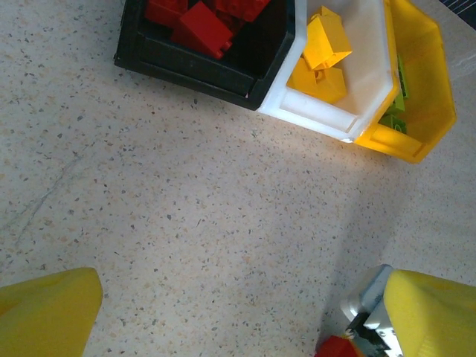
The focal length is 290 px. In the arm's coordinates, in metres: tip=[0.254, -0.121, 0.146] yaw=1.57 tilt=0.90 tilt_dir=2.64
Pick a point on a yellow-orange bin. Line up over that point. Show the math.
Yellow-orange bin: at (428, 115)
Spot straight below the gripper: (143, 271)
Gap right in the image: about 0.313 m
Gap up in the image: about 0.184 m
Image right, in the arm's axes = (cos(yaw), sin(yaw)) = (cos(1.57), sin(1.57)) = (0.001, 1.000)
Image up, in the arm's axes = (-sin(yaw), cos(yaw)) = (-1.000, 0.001)
Move = gap right * image right + gap up * image up = 0.313 * (0.001, 1.000) + 0.184 * (-1.000, 0.001) = (-0.184, 0.313) m
Target = tip + move = (0.254, -0.121) + (-0.184, 0.313) = (0.070, 0.192) m
Length of the move = sqrt((-0.184)^2 + 0.313^2) = 0.363 m
Already lined up (within 0.02 m)? 0.363 >= 0.02, so no
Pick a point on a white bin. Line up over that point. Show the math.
White bin: at (343, 120)
Spot straight below the gripper: (143, 271)
Gap right in the image: about 0.172 m
Gap up in the image: about 0.146 m
Image right, in the arm's axes = (cos(yaw), sin(yaw)) = (cos(1.57), sin(1.57)) = (0.001, 1.000)
Image up, in the arm's axes = (-sin(yaw), cos(yaw)) = (-1.000, 0.001)
Move = gap right * image right + gap up * image up = 0.172 * (0.001, 1.000) + 0.146 * (-1.000, 0.001) = (-0.146, 0.172) m
Target = tip + move = (0.254, -0.121) + (-0.146, 0.172) = (0.108, 0.051) m
Length of the move = sqrt((-0.146)^2 + 0.172^2) = 0.226 m
Already lined up (within 0.02 m)? 0.226 >= 0.02, so no
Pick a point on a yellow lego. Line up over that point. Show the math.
Yellow lego: at (328, 46)
Spot straight below the gripper: (143, 271)
Gap right in the image: about 0.131 m
Gap up in the image: about 0.200 m
Image right, in the arm's axes = (cos(yaw), sin(yaw)) = (cos(1.57), sin(1.57)) = (0.001, 1.000)
Image up, in the arm's axes = (-sin(yaw), cos(yaw)) = (-1.000, 0.001)
Move = gap right * image right + gap up * image up = 0.131 * (0.001, 1.000) + 0.200 * (-1.000, 0.001) = (-0.200, 0.131) m
Target = tip + move = (0.254, -0.121) + (-0.200, 0.131) = (0.054, 0.010) m
Length of the move = sqrt((-0.200)^2 + 0.131^2) = 0.239 m
Already lined up (within 0.02 m)? 0.239 >= 0.02, so no
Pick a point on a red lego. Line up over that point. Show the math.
Red lego: at (198, 31)
Spot straight below the gripper: (143, 271)
Gap right in the image: about 0.016 m
Gap up in the image: about 0.187 m
Image right, in the arm's axes = (cos(yaw), sin(yaw)) = (cos(1.57), sin(1.57)) = (0.001, 1.000)
Image up, in the arm's axes = (-sin(yaw), cos(yaw)) = (-1.000, 0.001)
Move = gap right * image right + gap up * image up = 0.016 * (0.001, 1.000) + 0.187 * (-1.000, 0.001) = (-0.187, 0.016) m
Target = tip + move = (0.254, -0.121) + (-0.187, 0.016) = (0.067, -0.105) m
Length of the move = sqrt((-0.187)^2 + 0.016^2) = 0.188 m
Already lined up (within 0.02 m)? 0.188 >= 0.02, so no
